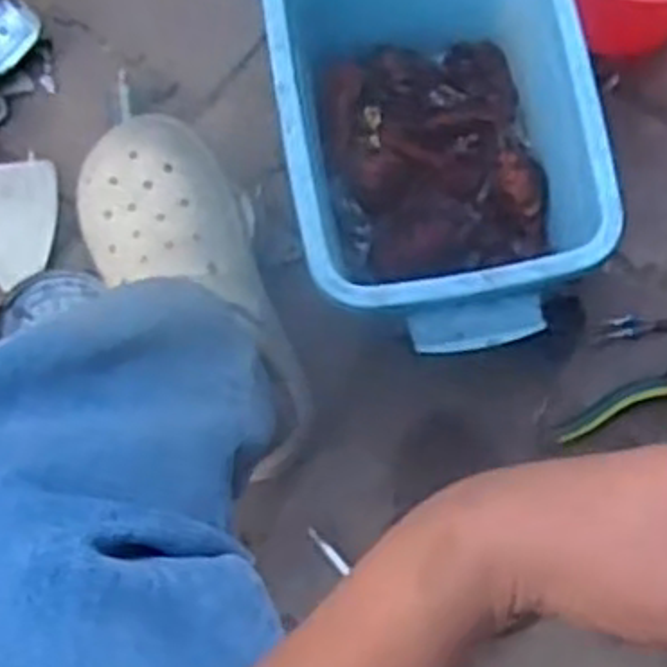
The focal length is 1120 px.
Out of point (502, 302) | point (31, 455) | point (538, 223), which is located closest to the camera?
point (31, 455)

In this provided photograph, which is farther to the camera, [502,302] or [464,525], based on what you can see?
[502,302]

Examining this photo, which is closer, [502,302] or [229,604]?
[229,604]

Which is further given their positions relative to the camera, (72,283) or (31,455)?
(72,283)

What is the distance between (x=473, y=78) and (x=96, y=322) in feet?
1.394

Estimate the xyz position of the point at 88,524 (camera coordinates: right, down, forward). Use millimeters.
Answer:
(-78, 62, 369)

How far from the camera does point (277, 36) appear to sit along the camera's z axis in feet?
2.389

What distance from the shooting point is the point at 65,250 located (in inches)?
34.25

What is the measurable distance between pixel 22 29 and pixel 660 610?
73.9 centimetres

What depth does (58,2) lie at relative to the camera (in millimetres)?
923

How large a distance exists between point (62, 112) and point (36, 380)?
0.453 metres

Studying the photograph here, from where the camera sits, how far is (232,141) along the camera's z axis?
2.775 feet

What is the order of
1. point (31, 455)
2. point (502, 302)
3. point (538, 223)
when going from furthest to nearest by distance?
point (538, 223) → point (502, 302) → point (31, 455)

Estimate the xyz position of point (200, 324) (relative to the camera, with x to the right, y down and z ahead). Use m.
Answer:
(-0.077, -0.005, 0.669)

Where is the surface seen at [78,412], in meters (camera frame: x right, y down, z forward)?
(-0.108, 0.034, 0.487)

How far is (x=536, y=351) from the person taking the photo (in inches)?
31.94

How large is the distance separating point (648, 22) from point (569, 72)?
0.186 meters

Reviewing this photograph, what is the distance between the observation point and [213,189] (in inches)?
30.26

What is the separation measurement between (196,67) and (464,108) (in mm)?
219

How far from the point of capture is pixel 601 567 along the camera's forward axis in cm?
30.0

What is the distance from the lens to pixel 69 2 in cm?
92.4

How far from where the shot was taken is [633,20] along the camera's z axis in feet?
2.810
